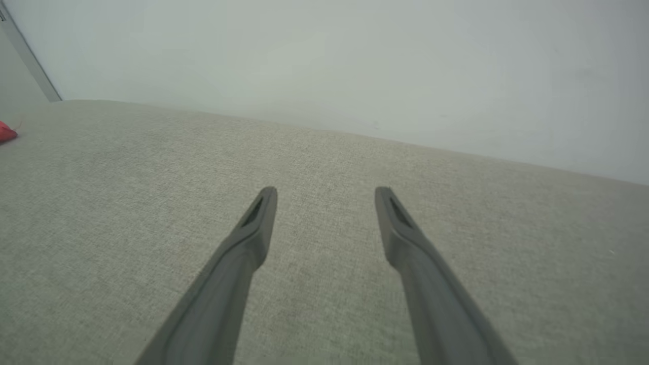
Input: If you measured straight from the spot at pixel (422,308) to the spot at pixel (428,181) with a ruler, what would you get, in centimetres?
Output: They're about 18.2 cm apart.
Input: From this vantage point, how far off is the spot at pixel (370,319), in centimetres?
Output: I'd estimate 13.1 cm.
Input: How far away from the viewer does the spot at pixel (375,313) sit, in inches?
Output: That's 5.3 in.
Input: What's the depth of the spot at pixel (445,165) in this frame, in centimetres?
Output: 25.5 cm from the camera.
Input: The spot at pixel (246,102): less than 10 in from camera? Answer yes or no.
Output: No
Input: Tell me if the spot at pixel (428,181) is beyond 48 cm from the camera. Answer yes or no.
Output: No
